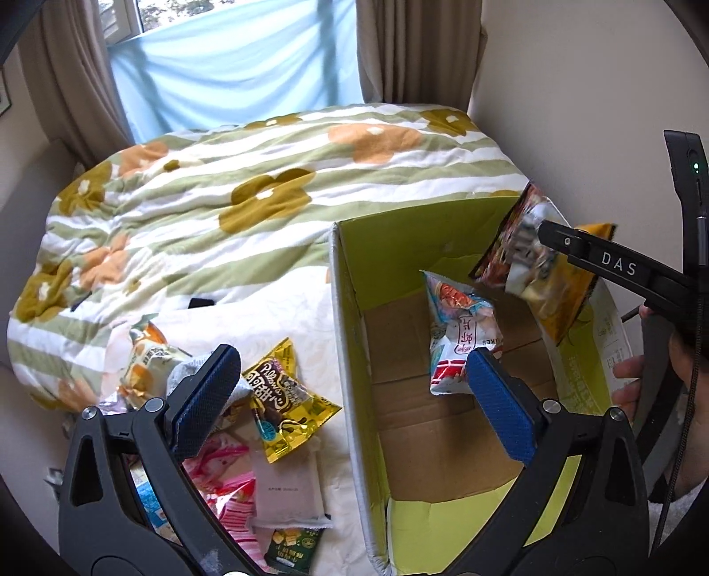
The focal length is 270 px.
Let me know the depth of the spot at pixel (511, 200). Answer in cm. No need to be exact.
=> Around 25 cm
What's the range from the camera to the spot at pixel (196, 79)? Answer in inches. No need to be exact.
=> Around 36 in
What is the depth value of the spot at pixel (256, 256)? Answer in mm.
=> Around 577 mm
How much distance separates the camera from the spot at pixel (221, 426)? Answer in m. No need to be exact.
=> Around 0.22 m
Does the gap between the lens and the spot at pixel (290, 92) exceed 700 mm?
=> Yes
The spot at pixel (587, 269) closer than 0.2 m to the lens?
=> Yes
